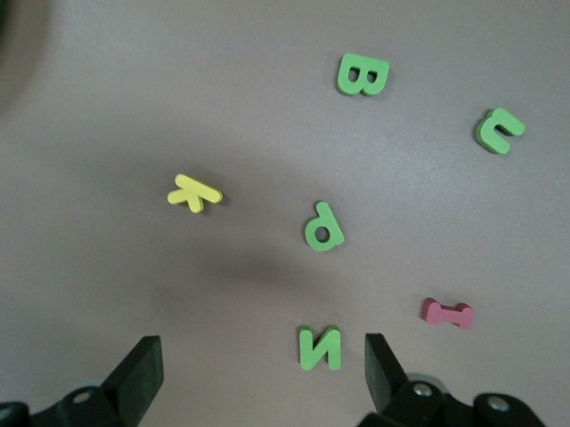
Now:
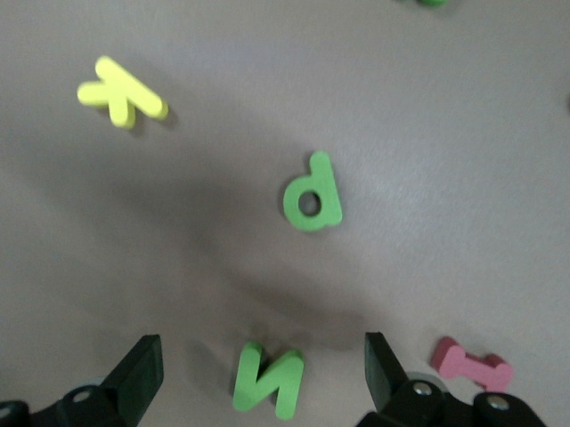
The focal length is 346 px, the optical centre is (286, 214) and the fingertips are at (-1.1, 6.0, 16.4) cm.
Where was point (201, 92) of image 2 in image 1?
[240, 179]
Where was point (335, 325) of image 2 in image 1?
[354, 305]
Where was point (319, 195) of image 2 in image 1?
[327, 227]
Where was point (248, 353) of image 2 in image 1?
[303, 333]
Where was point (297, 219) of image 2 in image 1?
[316, 245]
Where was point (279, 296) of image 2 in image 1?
[315, 294]
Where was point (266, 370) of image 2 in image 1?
[318, 342]
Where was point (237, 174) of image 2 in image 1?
[273, 224]
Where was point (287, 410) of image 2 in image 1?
[336, 364]
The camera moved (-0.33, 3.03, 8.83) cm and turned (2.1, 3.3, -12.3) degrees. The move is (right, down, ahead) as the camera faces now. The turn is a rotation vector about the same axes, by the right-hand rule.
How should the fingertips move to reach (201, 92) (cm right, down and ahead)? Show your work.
Match in image 1: (240, 179)
Lens distortion: small
Without the rotation = (240, 179) rotated by (-2.1, -3.3, 12.3) degrees = (227, 180)
Parallax in y = 180 - 92 = 88 px
Pixels from centre = 180 - 214 = -34 px
Depth = (focal length × move down - pixels from centre × move ahead) / parallax = (346 × 3.03 - (-34) × 8.83) / 88 = (1048.38 - (-300.22)) / 88 = 1348.6 / 88 = 15.3 cm
Right of the camera = (x - centre x) × depth / focal length = (201 - 286) × 15.3 / 346 = -3.8 cm
Down from the camera = (y - centre y) × depth / focal length = (92 - 214) × 15.3 / 346 = -5.4 cm
Offset = (right, down, depth) - fingertips = (-3.8, -5.4, 15.3) - (-1.1, 6.0, 16.4) = (-2.7, -11.4, -1.1) cm
Is that point where the fingertips would close? no
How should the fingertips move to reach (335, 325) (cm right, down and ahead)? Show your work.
Match in image 1: (354, 305)
Lens distortion: small
Without the rotation = (354, 305) rotated by (-2.1, -3.3, 12.3) degrees = (312, 328)
Parallax in x = 312 - 335 = -23 px
Pixels from centre = 312 - 286 = 26 px
Depth = (focal length × move right - pixels from centre × move ahead) / parallax = (346 × (-0.33) - 26 × 8.83) / (-23) = (-114.18 - 229.58) / (-23) = -343.76 / (-23) = 14.9 cm
Right of the camera = (x - centre x) × depth / focal length = (335 - 286) × 14.9 / 346 = 2.1 cm
Down from the camera = (y - centre y) × depth / focal length = (325 - 214) × 14.9 / 346 = 4.8 cm
Offset = (right, down, depth) - fingertips = (2.1, 4.8, 14.9) - (-1.1, 6.0, 16.4) = (3.2, -1.2, -1.5) cm
Is that point where the fingertips would close? maybe
